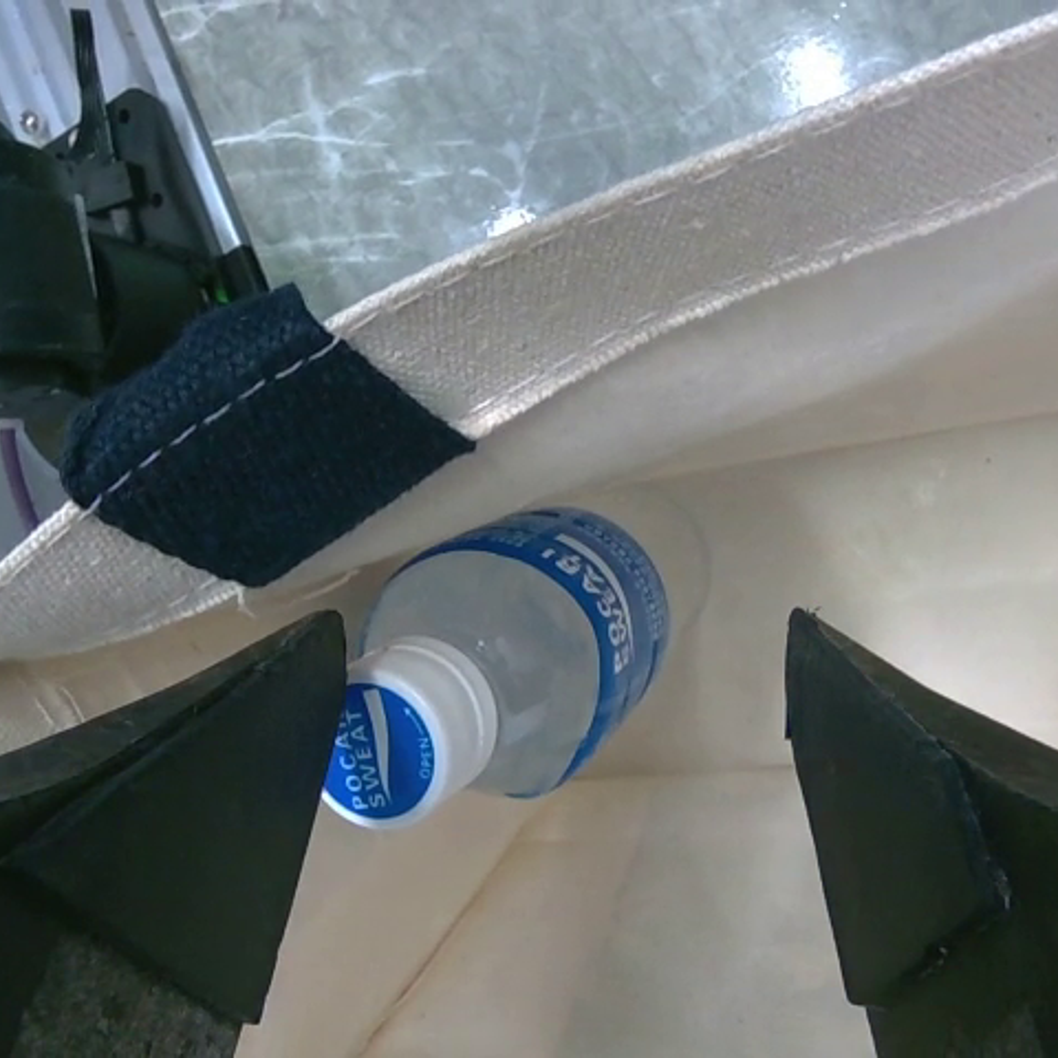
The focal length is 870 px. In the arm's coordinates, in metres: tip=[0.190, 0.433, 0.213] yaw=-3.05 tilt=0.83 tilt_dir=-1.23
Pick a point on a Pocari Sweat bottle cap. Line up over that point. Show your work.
Pocari Sweat bottle cap: pixel (415, 737)
Where the gripper would land: (648, 578)
Offset right in the image ≈ -0.023 m
Offset up in the image ≈ -0.018 m
Image right, in the arm's axes = (cos(yaw), sin(yaw)) = (cos(-3.05), sin(-3.05)) = (-0.996, -0.091)
Image up, in the arm's axes = (-sin(yaw), cos(yaw)) = (0.091, -0.996)
Move = offset right × image right + offset up × image up = -0.023 × (-0.996, -0.091) + (-0.018) × (0.091, -0.996) = (0.021, 0.020) m
Goal = tip + move = (0.190, 0.433) + (0.021, 0.020) = (0.211, 0.453) m
Distance to move = √(0.021² + 0.020²) = 0.029 m
Lined up before the move (within 0.02 m)? 0.029 ≥ 0.02, so no
